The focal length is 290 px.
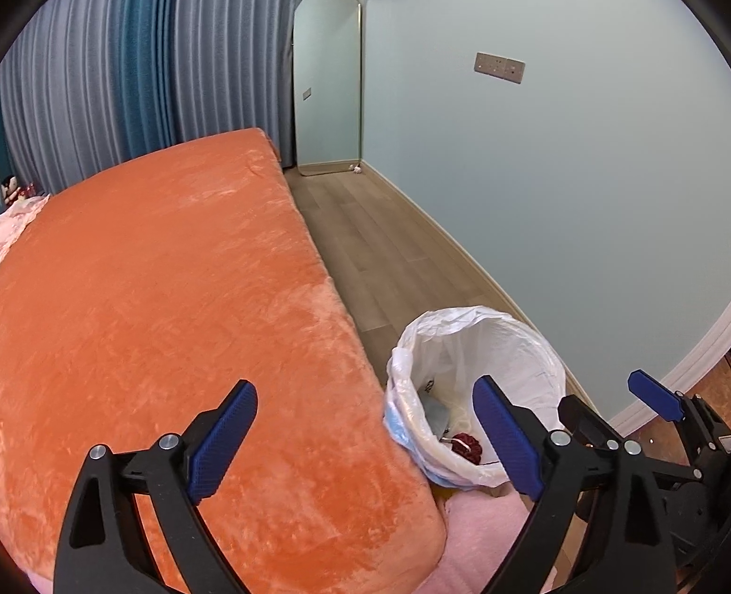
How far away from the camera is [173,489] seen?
48 mm

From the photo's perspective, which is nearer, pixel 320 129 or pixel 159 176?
pixel 159 176

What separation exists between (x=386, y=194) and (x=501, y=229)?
3.038ft

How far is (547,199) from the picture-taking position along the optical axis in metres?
0.822

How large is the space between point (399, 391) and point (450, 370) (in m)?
0.210

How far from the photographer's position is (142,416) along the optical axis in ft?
0.914

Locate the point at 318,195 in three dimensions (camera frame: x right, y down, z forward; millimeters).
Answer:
(-296, -647, 1750)

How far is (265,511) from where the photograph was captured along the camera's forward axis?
0.228 meters

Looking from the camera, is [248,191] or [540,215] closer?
[248,191]

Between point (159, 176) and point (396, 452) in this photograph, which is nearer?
point (396, 452)

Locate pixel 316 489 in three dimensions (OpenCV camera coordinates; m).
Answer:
(-0.051, 0.203, 0.254)

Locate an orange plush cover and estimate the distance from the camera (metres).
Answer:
(174, 298), 0.429 metres

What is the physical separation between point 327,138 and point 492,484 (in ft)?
7.278

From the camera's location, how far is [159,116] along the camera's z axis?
1.221m

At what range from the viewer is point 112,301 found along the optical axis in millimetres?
409

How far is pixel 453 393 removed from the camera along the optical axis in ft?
1.702

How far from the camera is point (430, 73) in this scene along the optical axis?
109.9 cm

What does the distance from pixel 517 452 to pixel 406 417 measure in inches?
9.21
